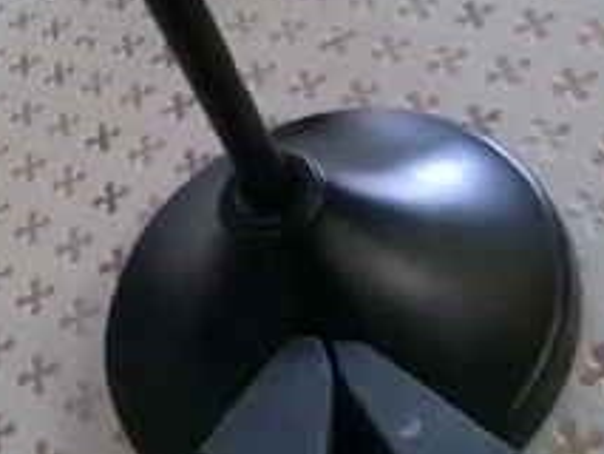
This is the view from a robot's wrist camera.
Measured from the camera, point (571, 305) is 124 mm away.
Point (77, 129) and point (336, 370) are 103 mm apart.
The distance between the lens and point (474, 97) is 154 mm.
